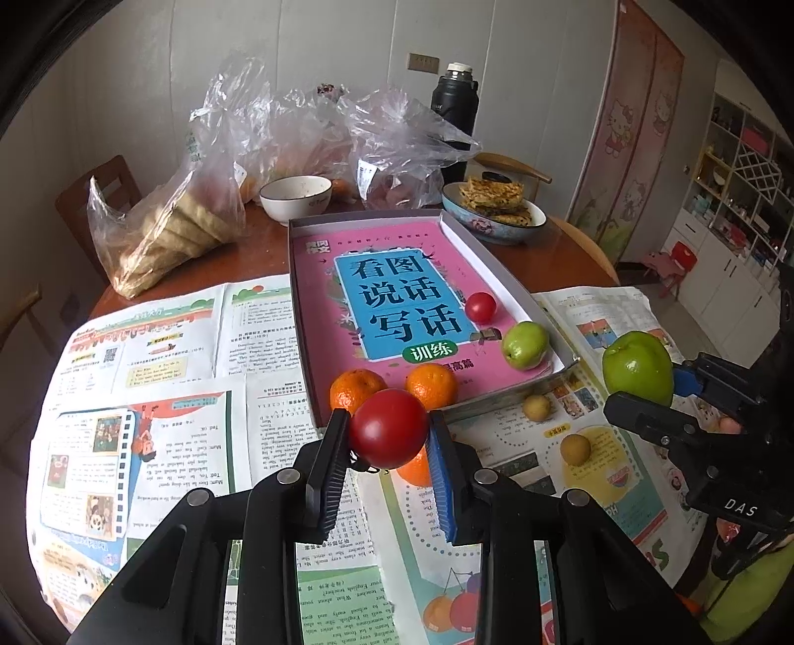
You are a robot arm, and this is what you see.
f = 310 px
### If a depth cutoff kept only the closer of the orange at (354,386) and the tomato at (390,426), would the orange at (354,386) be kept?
No.

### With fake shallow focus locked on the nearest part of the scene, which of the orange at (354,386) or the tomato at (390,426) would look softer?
The orange.

